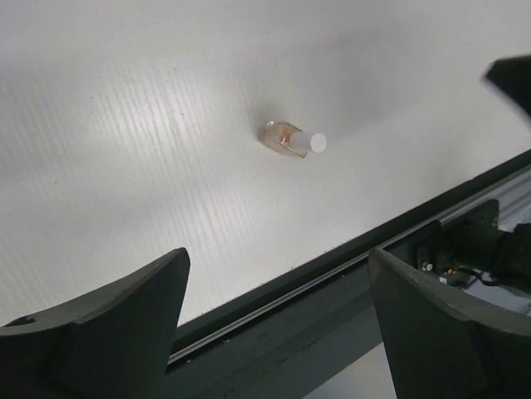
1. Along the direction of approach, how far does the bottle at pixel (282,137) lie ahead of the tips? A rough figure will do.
6 inches
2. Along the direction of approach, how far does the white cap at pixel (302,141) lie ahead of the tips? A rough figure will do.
5 inches
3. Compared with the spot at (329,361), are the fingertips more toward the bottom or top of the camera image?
top
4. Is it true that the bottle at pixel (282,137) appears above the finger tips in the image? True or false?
true
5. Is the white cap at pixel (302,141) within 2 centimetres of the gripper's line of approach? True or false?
false
